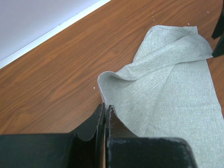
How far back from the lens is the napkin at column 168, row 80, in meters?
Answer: Estimated at 0.379 meters.
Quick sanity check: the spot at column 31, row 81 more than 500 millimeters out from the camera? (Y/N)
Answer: N.
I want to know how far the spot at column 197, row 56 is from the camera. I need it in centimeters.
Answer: Somewhere near 38.1 centimeters.
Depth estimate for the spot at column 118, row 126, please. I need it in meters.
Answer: I'd estimate 0.088 meters.
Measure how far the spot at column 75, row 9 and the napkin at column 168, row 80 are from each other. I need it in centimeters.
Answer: Somewhere around 34.9 centimeters.
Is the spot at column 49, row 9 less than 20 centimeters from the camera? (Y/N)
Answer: N.
